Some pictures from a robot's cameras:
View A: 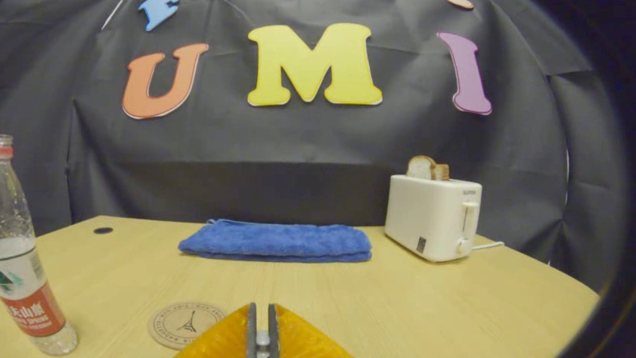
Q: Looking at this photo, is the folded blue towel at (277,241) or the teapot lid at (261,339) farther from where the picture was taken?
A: the folded blue towel
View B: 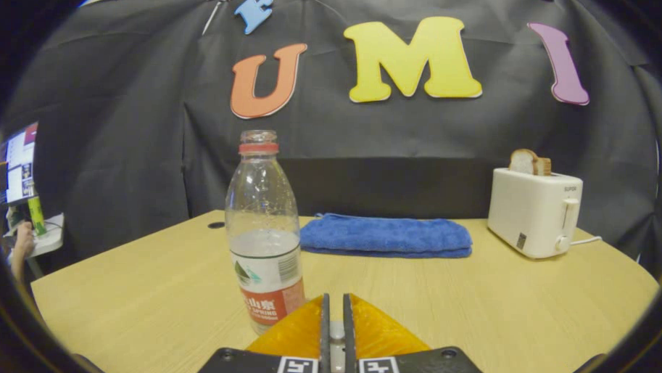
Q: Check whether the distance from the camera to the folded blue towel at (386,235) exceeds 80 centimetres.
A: no
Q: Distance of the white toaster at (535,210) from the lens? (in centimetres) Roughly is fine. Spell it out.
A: twenty-eight centimetres
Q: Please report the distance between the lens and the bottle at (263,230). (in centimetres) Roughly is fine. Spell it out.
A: sixteen centimetres
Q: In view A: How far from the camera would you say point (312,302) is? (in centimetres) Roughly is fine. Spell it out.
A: twenty-seven centimetres
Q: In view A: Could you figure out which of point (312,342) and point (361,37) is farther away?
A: point (361,37)
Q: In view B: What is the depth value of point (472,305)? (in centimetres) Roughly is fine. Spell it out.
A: twenty-two centimetres
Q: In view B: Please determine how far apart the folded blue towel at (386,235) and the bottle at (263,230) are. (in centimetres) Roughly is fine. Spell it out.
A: thirty-two centimetres
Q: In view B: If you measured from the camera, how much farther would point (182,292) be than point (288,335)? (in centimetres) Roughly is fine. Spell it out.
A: eighteen centimetres
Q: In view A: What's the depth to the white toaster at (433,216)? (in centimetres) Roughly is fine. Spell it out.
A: forty-one centimetres
